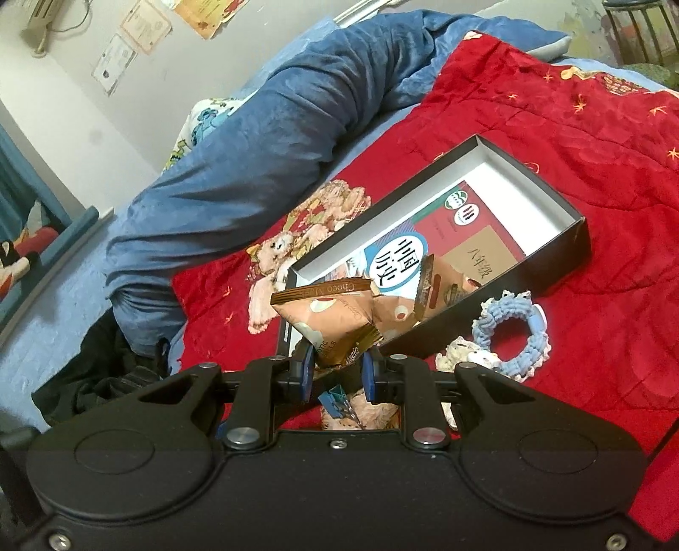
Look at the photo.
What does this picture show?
A black gripper is holding a brown snack packet over an open box on a bed with a red cover.
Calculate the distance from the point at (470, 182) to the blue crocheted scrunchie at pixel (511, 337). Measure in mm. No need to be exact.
209
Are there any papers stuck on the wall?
Yes, there are several.
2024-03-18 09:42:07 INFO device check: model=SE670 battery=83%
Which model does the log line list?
The model listed is SE670.
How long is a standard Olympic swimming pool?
An Olympic swimming pool is 50 metres long.
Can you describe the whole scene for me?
A black gripper reaches over a bed with a red patterned cover and a rumpled blue blanket, holding a small brown packet. Beneath it is an open dark box with a white interior, containing a book with Chinese writing and more brown packaging, and a blue and white crocheted ring lies beside it. Papers are stuck to the pale wall in the background.
